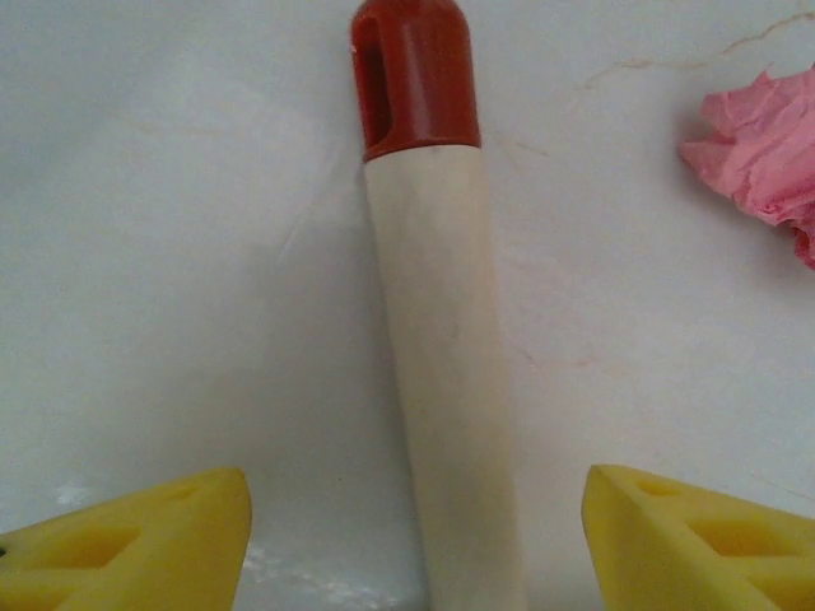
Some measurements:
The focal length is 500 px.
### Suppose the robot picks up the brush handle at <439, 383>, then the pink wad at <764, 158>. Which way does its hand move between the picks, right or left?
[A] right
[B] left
A

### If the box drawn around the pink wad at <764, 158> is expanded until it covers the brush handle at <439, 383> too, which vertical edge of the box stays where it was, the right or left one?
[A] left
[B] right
B

